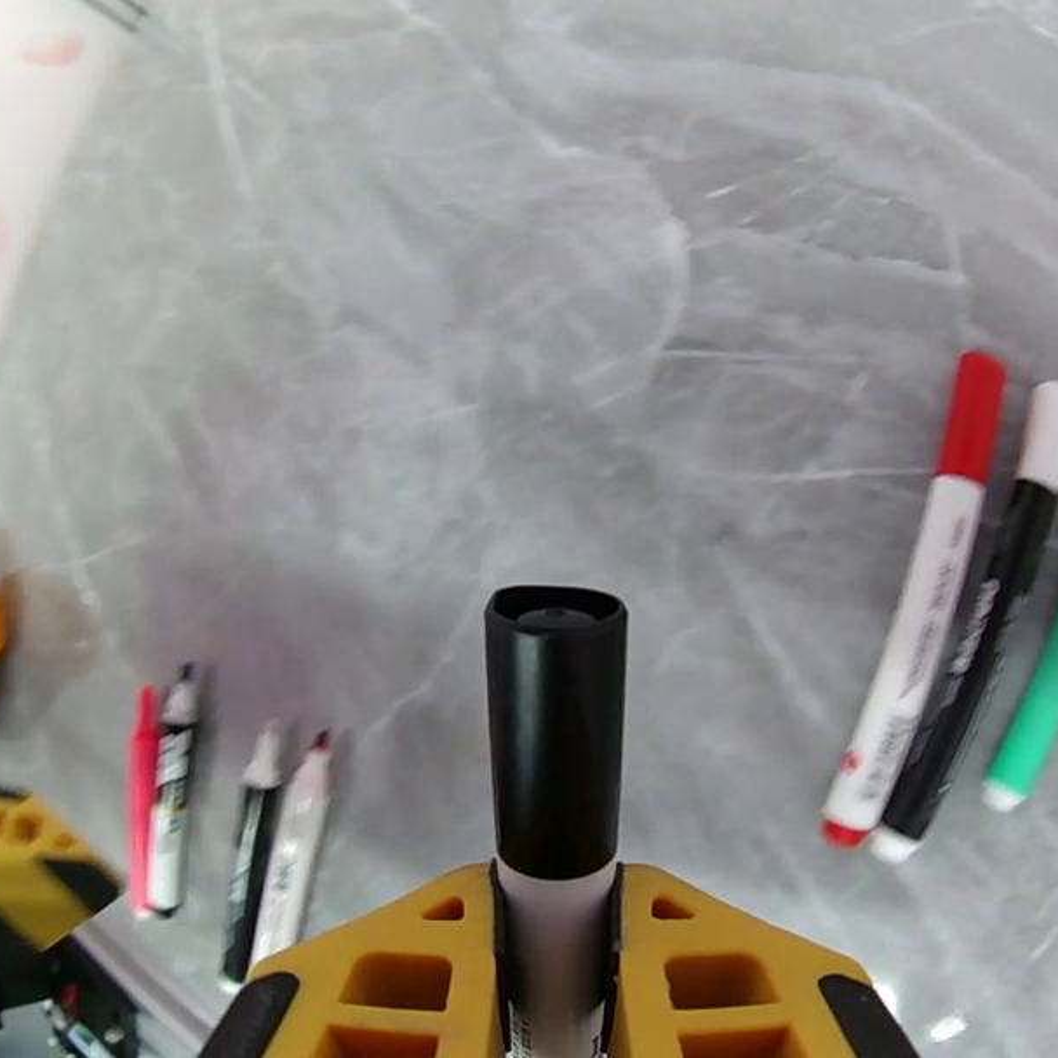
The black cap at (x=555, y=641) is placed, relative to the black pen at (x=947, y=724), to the left in this shot.
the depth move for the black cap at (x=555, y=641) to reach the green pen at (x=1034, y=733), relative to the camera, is farther
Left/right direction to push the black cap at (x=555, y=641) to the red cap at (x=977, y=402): right.
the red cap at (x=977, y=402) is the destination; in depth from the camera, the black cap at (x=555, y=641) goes farther
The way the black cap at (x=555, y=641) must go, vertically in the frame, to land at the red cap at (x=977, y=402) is up.
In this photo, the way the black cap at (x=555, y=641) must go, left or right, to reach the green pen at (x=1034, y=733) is right.
